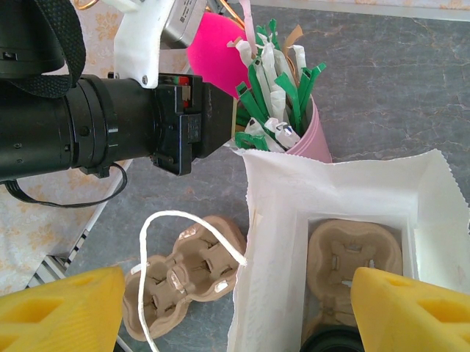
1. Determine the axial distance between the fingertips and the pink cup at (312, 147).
23.9 centimetres
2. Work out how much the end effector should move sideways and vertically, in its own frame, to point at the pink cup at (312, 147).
8.4 centimetres to the right; 4.3 centimetres down
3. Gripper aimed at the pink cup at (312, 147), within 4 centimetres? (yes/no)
No
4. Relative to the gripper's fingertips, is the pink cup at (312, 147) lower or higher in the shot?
Higher
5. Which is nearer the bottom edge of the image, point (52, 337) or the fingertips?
Point (52, 337)
